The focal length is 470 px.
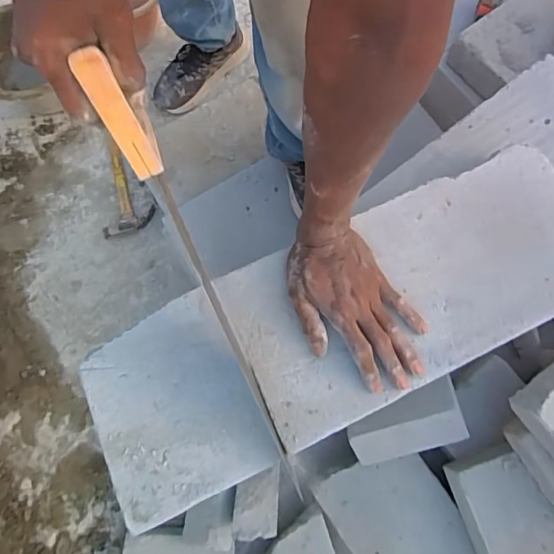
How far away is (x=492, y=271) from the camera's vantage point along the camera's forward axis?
546 millimetres

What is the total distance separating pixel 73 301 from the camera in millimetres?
1035

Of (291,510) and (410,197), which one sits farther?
(291,510)

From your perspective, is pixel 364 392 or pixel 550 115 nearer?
pixel 364 392

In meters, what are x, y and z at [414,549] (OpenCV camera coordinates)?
(0.238, 0.459, 0.907)

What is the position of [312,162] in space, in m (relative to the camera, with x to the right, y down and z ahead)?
(0.030, -0.101, 0.396)

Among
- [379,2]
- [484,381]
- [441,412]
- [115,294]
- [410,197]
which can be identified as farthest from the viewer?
[115,294]

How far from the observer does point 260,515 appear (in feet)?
2.793

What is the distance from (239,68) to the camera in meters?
1.144

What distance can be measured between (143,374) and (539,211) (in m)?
0.486

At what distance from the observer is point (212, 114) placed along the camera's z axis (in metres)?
1.053

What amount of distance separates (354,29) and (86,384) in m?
0.440

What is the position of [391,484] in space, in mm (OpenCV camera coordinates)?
(206, 362, 925)

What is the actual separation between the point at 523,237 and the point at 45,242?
0.948 meters

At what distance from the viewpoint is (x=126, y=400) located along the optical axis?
0.522m

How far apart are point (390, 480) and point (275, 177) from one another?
1.970 feet

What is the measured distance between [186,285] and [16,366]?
1.246ft

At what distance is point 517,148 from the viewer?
0.568 metres

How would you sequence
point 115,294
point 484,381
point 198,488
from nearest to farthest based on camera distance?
point 198,488 → point 484,381 → point 115,294

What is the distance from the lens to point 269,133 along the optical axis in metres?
0.821

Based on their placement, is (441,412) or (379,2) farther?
(441,412)

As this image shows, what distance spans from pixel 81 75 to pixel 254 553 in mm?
881

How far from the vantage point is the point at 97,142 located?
1095 mm
